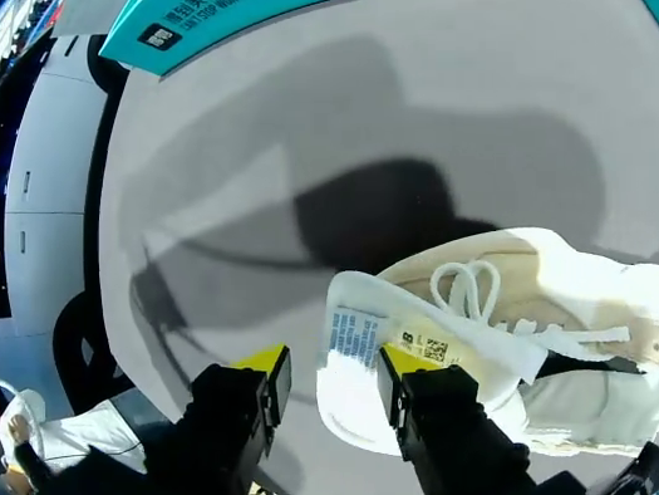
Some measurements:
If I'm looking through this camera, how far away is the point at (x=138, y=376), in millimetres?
400 mm.
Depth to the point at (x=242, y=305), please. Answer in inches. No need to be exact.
9 in.
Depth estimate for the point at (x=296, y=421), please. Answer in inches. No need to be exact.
9 in.
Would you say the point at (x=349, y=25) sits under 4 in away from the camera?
No.
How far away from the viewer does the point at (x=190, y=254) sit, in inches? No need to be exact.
11 in.
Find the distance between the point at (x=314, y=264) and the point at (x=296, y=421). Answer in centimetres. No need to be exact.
16 cm.
